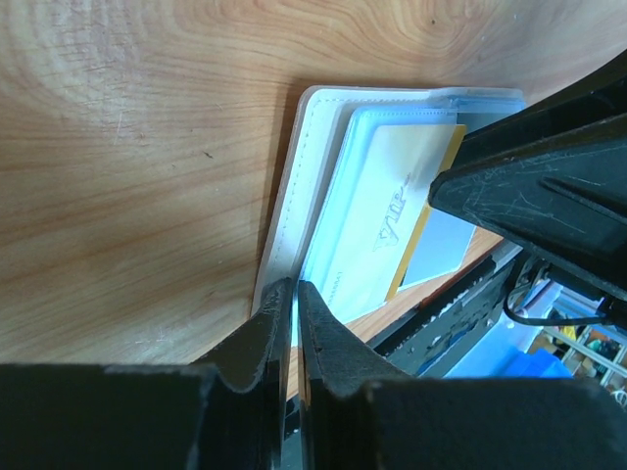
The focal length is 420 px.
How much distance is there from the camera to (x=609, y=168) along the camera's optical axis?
0.138m

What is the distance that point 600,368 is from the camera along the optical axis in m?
5.132

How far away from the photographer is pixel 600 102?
154 millimetres

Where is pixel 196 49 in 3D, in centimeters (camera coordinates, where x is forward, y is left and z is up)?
(8.9, 2.5, 3.9)

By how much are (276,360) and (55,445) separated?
56mm

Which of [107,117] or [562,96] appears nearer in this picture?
[107,117]

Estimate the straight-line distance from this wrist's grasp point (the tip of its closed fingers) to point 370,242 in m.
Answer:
0.035

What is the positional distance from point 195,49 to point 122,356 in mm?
82

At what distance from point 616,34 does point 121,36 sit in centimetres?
34.1

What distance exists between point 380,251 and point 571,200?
0.222 ft

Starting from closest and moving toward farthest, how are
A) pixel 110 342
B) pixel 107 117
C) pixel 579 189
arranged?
1. pixel 107 117
2. pixel 110 342
3. pixel 579 189

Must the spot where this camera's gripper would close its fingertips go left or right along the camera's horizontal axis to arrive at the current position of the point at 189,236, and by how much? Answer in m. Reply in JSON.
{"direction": "left", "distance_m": 0.026}

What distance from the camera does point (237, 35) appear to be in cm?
9.5

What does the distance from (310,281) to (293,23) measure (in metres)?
0.079

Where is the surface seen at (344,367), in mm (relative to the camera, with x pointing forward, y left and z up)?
(76, -5, -24)

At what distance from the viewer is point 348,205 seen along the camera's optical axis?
13.9 cm

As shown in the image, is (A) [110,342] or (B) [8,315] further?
(A) [110,342]

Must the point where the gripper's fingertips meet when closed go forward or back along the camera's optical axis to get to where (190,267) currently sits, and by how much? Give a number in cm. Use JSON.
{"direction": "back", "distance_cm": 3.2}

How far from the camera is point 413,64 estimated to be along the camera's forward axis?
0.147m

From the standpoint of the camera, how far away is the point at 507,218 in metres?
0.155

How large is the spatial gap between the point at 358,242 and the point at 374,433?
0.123m

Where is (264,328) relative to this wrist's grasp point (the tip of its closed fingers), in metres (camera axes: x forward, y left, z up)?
(-0.052, 0.004, -0.003)

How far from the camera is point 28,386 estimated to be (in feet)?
0.103

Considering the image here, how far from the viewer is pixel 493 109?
189 mm

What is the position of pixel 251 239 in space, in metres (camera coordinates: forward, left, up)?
(0.130, 0.019, -0.001)

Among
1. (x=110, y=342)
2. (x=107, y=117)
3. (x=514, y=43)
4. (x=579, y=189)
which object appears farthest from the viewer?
(x=514, y=43)
